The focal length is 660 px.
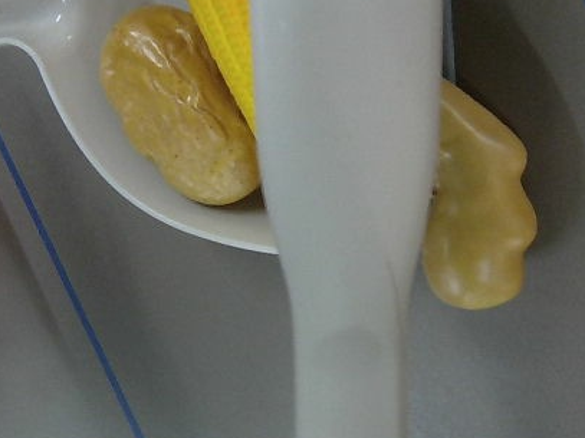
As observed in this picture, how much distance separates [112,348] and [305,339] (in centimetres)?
37.3

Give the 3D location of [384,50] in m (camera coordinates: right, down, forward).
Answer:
(0.015, -0.028, 0.108)

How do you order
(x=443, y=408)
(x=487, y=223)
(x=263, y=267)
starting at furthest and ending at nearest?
(x=263, y=267)
(x=443, y=408)
(x=487, y=223)

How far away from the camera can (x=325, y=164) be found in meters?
0.11

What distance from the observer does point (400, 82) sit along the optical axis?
0.11m

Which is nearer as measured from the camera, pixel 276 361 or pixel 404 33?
pixel 404 33

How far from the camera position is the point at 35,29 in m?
0.30

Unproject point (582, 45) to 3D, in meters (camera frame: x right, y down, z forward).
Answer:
(0.095, -0.057, 0.215)

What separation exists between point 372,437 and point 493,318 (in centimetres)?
16.6

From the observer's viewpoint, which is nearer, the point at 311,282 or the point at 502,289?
the point at 311,282

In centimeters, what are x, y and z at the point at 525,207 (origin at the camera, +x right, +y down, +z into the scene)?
(8.1, -0.4, 23.2)

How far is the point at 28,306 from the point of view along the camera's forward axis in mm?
526

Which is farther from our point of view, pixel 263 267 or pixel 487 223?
pixel 263 267

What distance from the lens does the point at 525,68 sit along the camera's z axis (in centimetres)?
22.9

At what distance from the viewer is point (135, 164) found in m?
0.29

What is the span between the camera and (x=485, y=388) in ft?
0.94

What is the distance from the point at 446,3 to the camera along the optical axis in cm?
23.7

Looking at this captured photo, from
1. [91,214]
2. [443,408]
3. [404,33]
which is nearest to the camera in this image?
[404,33]

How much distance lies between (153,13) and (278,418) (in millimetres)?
229

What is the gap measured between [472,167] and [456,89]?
0.092 ft

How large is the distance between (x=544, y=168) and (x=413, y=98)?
5.63 inches

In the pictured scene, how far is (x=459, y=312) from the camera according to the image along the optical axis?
0.28 metres

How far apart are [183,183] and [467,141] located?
0.12 metres
